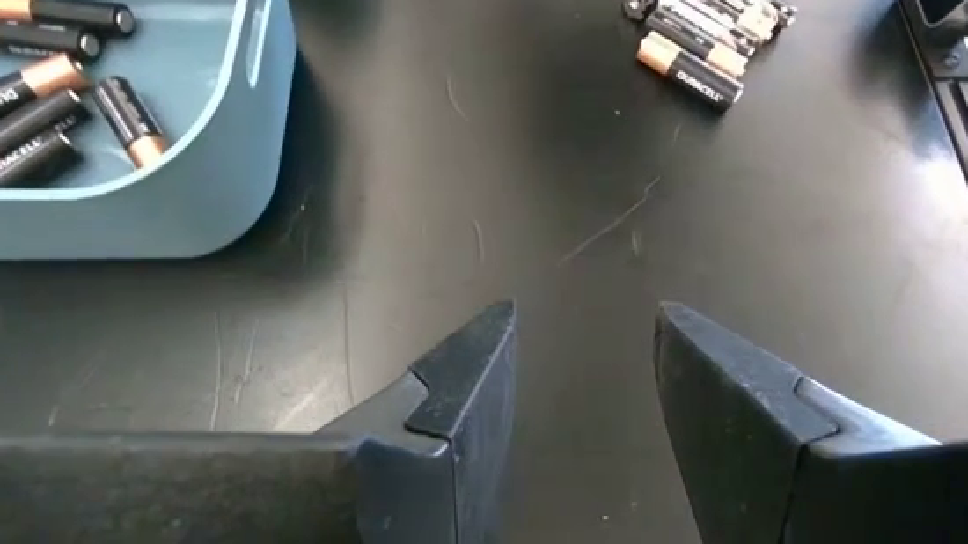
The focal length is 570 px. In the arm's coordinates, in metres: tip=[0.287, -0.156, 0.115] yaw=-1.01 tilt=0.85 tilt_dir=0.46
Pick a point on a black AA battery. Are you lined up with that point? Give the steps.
Black AA battery: pixel (102, 16)
Where the gripper would land, going straight down: (528, 426)
Error right in the image ≈ -0.178 m
Error up in the image ≈ 0.152 m
Image right, in the arm's axes = (cos(yaw), sin(yaw)) = (cos(-1.01), sin(-1.01)) = (0.532, -0.847)
Image up, in the arm's axes = (-sin(yaw), cos(yaw)) = (0.847, 0.532)
Move = error right × image right + error up × image up = -0.178 × (0.532, -0.847) + 0.152 × (0.847, 0.532) = (0.034, 0.232) m
Target = tip + move = (0.287, -0.156) + (0.034, 0.232) = (0.321, 0.076) m
Length of the move = √(0.034² + 0.232²) = 0.234 m
Lined up (within 0.02 m)? 0.234 ≥ 0.02, so no
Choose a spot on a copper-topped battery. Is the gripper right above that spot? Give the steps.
Copper-topped battery: pixel (53, 76)
Where the gripper would land, going straight down: (528, 426)
Error right in the image ≈ -0.186 m
Error up in the image ≈ 0.120 m
Image right, in the arm's axes = (cos(yaw), sin(yaw)) = (cos(-1.01), sin(-1.01)) = (0.532, -0.847)
Image up, in the arm's axes = (-sin(yaw), cos(yaw)) = (0.847, 0.532)
Move = error right × image right + error up × image up = -0.186 × (0.532, -0.847) + 0.120 × (0.847, 0.532) = (0.003, 0.221) m
Target = tip + move = (0.287, -0.156) + (0.003, 0.221) = (0.290, 0.065) m
Length of the move = √(0.003² + 0.221²) = 0.221 m
Lined up (within 0.02 m)? 0.221 ≥ 0.02, so no
